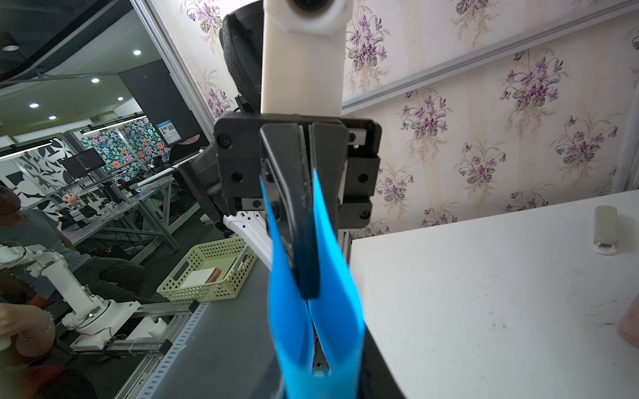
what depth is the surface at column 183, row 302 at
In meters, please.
0.752 meters
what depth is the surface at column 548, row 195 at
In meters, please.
0.622 meters
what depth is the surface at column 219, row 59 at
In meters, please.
0.587 meters
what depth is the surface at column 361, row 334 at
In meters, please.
0.060 meters
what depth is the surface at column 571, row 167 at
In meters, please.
0.579 meters
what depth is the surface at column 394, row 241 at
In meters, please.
0.671 meters
